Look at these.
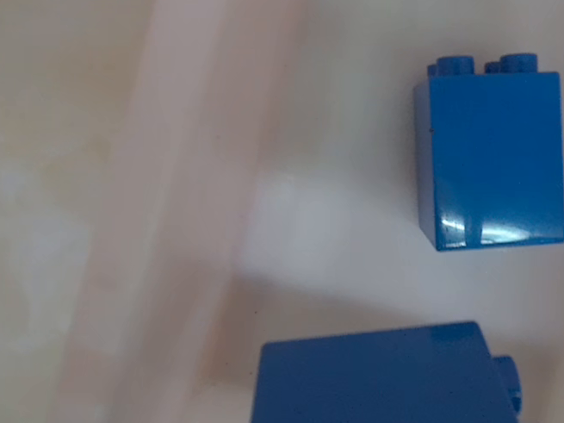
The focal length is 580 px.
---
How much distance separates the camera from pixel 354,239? about 167 mm
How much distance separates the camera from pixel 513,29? about 154 mm
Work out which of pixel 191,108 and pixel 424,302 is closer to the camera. pixel 191,108
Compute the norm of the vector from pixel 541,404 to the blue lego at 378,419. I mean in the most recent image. about 109 mm
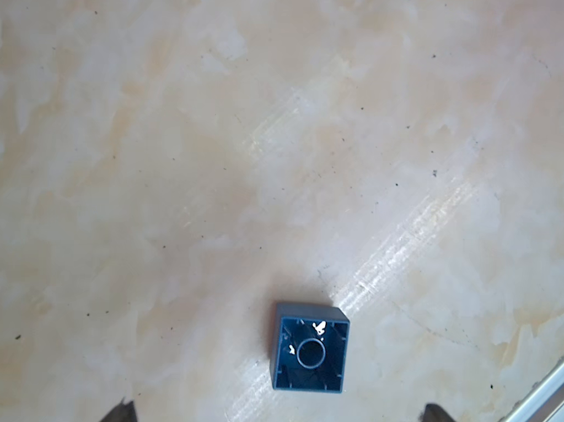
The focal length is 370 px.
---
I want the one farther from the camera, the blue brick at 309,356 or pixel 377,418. pixel 377,418
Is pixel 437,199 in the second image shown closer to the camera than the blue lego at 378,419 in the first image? no
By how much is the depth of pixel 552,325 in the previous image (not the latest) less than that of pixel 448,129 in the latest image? 28 mm
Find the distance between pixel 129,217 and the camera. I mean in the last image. about 174 mm
